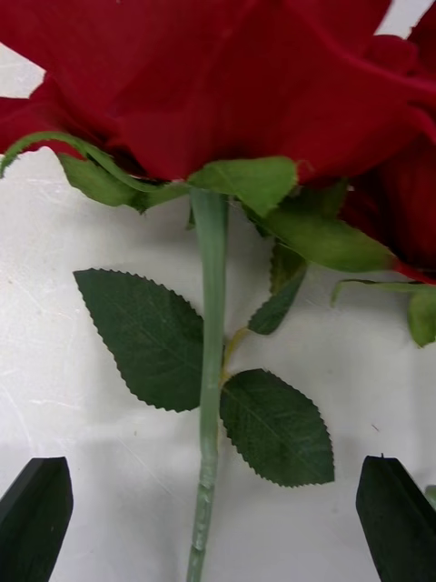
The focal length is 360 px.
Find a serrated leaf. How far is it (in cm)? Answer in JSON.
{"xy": [277, 431], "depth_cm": 12.5}
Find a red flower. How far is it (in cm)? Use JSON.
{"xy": [170, 89], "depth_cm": 5.3}
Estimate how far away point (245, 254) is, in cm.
11.8
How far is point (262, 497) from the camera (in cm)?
13.6
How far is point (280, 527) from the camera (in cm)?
13.9
